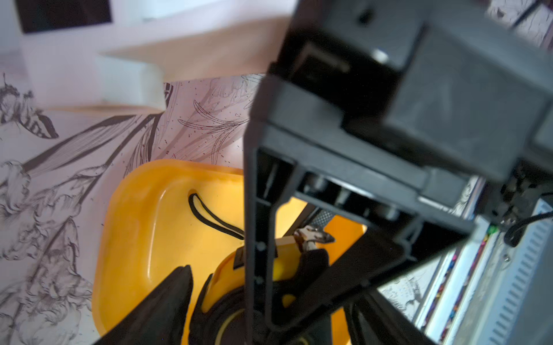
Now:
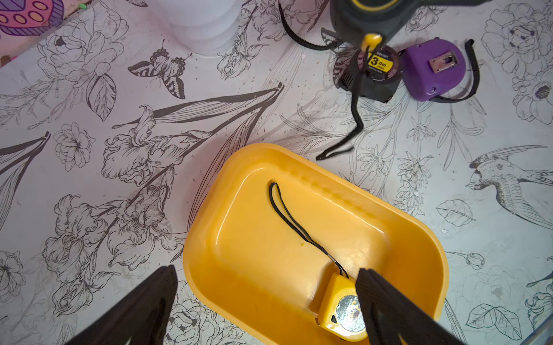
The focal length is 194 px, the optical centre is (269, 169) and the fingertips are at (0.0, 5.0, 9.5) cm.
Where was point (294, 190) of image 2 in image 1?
[217, 193]
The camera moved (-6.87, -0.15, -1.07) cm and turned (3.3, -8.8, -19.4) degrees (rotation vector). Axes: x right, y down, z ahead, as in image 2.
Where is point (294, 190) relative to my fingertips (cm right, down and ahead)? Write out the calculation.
Same point in image 1: (217, 193)
Lens distortion: small
Corrected for the turn = (217, 193) rotated by (-3.3, 8.8, 19.4) degrees = (240, 190)
Disparity in x = 240 - 294 = -54 px
Pixels from centre = 240 - 269 = -29 px
Depth = (focal length * move right - pixels from centre * move ahead) / disparity = (194 * (-6.87) - (-29) * (-1.07)) / (-54) = (-1332.78 - 31.03) / (-54) = -1363.81 / (-54) = 25.3 cm
Right of the camera ≈ 3.3 cm
Down from the camera ≈ 2.5 cm
From the fingertips = (right, down, depth) - fingertips = (3.3, 2.5, 25.3) - (0.0, 5.0, 9.5) = (3.3, -2.5, 15.8) cm
Would closing now pinch that exact spot? no
